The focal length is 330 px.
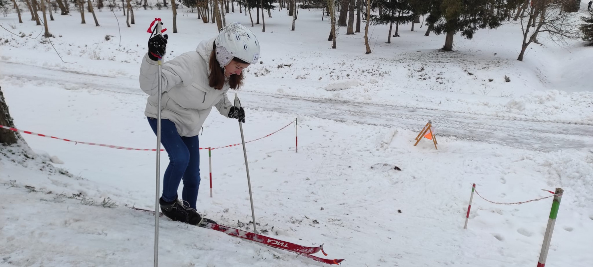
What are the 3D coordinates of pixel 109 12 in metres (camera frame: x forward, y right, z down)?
(42.25, -23.83, -15.45)

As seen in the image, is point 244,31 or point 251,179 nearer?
point 244,31

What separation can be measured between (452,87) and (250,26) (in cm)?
2440

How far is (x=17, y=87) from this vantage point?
11023 millimetres

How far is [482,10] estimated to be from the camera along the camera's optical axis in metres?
20.3

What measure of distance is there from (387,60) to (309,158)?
16613mm

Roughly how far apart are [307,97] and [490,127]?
6.16 meters

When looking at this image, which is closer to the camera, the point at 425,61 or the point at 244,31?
the point at 244,31

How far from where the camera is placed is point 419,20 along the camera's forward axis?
128 ft

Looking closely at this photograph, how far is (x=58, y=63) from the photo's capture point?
52.2ft

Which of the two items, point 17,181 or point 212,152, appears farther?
point 212,152

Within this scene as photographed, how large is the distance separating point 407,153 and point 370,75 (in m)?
12.5

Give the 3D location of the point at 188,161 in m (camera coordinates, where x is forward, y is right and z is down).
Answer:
(3.11, -1.01, 0.26)

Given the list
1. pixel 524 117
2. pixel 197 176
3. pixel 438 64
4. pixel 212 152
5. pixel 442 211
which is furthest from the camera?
pixel 438 64

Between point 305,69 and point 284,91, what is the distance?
7651 mm

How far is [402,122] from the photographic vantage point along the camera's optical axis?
32.5 ft

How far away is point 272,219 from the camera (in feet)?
16.0

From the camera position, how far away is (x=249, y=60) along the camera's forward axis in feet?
9.54

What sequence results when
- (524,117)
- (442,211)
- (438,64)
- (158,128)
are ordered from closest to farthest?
(158,128) < (442,211) < (524,117) < (438,64)

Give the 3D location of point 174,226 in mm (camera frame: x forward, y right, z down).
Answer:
(3201, -1186, 903)

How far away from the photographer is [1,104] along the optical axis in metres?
4.58

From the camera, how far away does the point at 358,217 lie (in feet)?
17.4

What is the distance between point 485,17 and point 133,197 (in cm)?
2286
